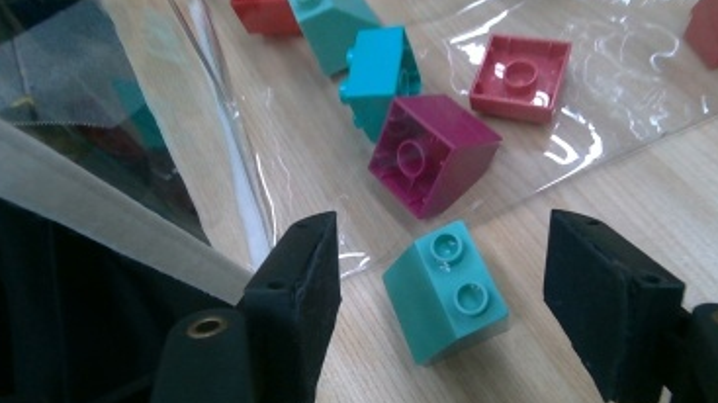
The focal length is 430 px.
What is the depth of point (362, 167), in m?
0.175
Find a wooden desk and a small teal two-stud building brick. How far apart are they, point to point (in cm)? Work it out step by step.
Wooden desk: pixel (699, 202), depth ≈ 14.2 cm
Small teal two-stud building brick: pixel (445, 292), depth ≈ 12.0 cm
Offset in the image plane ≈ 9.1 cm
Depth offset = 14.2 - 12.0 = 2.2 cm
Distance = sqrt(offset in the image plane^2 + depth offset^2) = sqrt(9.1^2 + 2.2^2) = 9.4 cm
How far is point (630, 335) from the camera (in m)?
0.070
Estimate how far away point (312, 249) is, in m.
0.082
